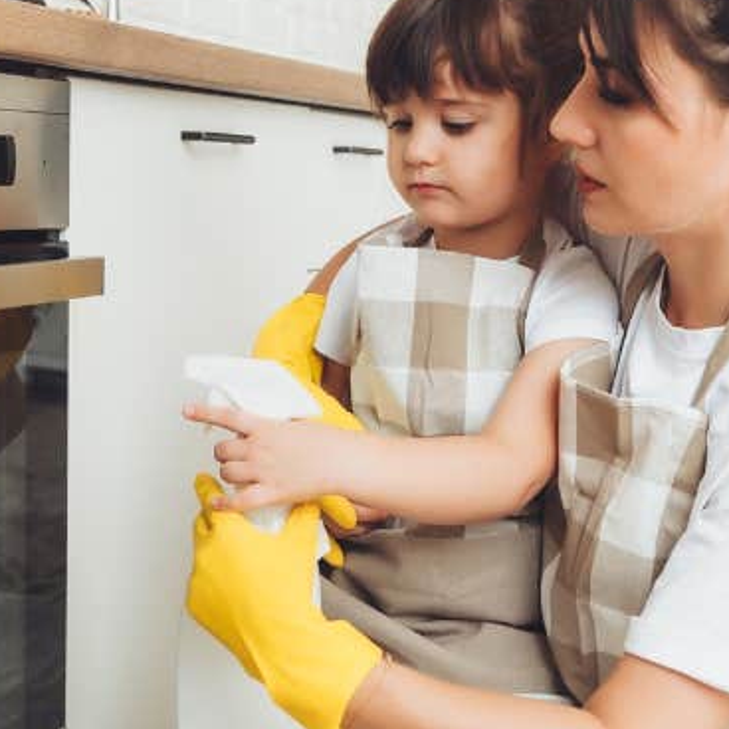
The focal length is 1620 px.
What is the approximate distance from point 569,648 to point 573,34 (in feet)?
1.60

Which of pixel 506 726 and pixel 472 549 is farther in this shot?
pixel 472 549

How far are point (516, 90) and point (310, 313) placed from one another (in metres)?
0.28

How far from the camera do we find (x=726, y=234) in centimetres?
115

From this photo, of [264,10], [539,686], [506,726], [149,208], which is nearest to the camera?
[506,726]

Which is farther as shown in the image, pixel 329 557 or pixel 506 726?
pixel 329 557

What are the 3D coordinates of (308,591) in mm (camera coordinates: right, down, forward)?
(-40, 160, 1135)

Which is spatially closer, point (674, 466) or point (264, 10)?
point (674, 466)

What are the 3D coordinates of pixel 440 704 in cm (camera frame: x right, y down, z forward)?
(5, 22, 106)

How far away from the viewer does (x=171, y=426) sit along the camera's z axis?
158 centimetres

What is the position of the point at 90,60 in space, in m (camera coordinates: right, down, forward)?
(-0.22, -0.24, 1.32)

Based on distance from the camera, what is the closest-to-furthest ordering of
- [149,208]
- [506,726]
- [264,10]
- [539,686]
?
[506,726] < [539,686] < [149,208] < [264,10]

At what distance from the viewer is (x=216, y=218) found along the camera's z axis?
1.64 m

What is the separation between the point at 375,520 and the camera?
53.3 inches

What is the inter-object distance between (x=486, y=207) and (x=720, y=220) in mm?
237

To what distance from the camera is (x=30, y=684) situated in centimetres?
136

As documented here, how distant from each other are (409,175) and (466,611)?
0.36m

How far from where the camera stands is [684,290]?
1203 millimetres

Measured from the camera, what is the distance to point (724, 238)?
45.5 inches

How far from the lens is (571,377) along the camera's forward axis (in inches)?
48.2

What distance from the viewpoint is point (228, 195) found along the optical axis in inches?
65.5

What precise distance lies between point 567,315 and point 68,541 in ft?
1.56

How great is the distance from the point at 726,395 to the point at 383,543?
33 centimetres
